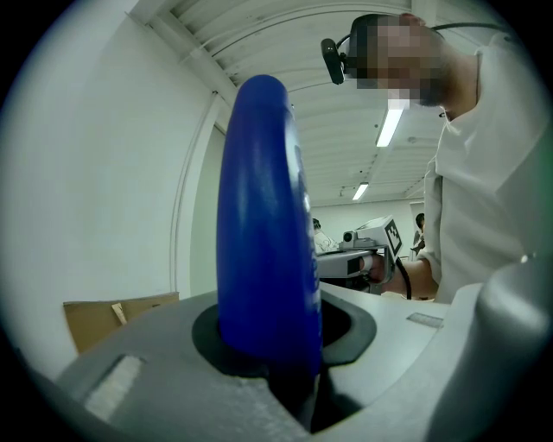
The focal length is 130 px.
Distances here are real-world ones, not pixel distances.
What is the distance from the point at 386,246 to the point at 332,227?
473.9cm

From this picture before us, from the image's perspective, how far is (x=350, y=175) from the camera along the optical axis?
3202 millimetres

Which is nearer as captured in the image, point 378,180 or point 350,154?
point 350,154

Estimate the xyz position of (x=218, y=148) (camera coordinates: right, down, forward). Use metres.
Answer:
(-0.729, -0.853, 1.388)

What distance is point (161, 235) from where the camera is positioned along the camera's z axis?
2.024ft

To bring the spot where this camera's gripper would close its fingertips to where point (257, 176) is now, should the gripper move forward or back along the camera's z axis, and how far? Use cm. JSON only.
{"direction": "back", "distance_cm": 5.1}

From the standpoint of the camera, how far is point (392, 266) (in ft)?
0.51

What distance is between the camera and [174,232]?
69.2 cm

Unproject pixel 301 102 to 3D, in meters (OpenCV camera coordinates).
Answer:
(0.319, -1.576, 1.408)

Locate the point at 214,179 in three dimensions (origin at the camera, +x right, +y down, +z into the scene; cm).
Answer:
(-72.2, -44.5, 136.2)

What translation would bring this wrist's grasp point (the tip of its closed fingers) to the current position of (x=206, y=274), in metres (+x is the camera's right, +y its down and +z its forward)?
(-0.728, 0.514, 1.033)

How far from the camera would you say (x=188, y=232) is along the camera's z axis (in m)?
0.77

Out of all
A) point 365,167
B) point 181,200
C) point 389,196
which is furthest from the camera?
point 389,196

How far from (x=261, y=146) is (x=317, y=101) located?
2.08 m

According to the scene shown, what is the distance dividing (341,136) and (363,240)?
252.6 cm

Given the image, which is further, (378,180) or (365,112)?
(378,180)

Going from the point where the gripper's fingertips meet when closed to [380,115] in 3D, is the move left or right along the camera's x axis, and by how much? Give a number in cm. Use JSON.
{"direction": "right", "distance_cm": 152.2}

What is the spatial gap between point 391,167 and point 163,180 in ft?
13.28

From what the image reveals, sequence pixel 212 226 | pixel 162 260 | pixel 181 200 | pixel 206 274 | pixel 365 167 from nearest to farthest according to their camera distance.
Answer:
pixel 162 260
pixel 181 200
pixel 206 274
pixel 212 226
pixel 365 167

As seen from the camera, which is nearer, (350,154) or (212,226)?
(212,226)

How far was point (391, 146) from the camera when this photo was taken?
5.756 ft

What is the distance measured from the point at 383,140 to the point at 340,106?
78.2cm

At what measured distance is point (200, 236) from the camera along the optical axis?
1.15 meters

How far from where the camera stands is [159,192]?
62.1 centimetres

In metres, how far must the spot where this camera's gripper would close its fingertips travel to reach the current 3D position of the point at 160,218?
0.88

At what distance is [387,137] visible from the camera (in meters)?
1.33

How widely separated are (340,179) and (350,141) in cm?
151.7
